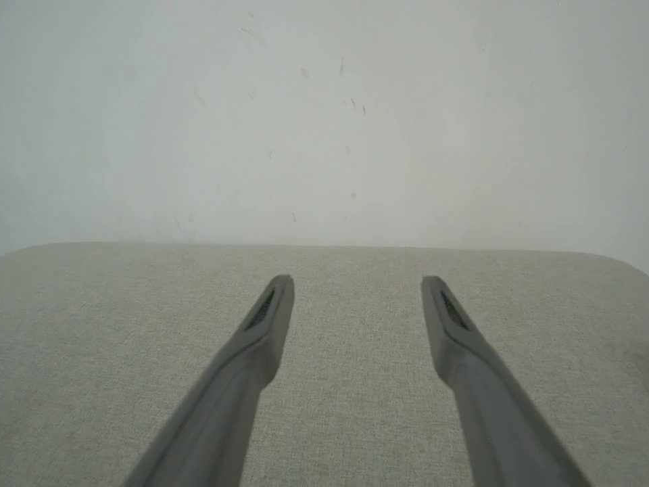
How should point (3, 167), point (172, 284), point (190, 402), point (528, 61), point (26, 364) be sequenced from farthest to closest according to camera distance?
point (3, 167) > point (528, 61) > point (172, 284) > point (26, 364) > point (190, 402)

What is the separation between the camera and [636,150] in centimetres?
49.3

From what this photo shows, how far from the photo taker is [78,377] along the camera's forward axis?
30.9 cm

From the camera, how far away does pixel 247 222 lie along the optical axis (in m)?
0.72

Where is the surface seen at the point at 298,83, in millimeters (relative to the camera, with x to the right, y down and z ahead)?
(-44, -272, 572)

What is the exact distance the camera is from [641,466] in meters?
0.19

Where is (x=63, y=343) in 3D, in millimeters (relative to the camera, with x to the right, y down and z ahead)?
(-259, 99, 350)

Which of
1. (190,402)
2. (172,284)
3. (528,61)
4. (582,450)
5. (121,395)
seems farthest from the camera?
(528,61)

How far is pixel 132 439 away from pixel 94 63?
0.67 m

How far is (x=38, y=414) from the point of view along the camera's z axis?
281 mm

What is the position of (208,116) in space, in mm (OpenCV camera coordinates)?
(-212, -233, 634)

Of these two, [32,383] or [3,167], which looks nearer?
[32,383]

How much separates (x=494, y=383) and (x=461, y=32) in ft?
1.88

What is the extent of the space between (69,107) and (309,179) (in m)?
0.49

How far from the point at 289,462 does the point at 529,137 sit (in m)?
0.57

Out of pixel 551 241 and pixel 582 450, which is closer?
pixel 582 450

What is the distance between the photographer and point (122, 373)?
307 mm

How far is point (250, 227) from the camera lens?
2.377 feet

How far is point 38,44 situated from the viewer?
0.64 m

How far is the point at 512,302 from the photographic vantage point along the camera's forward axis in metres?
0.35

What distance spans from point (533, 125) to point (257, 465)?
1.952 ft

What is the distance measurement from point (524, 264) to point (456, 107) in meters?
0.28

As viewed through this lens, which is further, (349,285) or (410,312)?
(349,285)
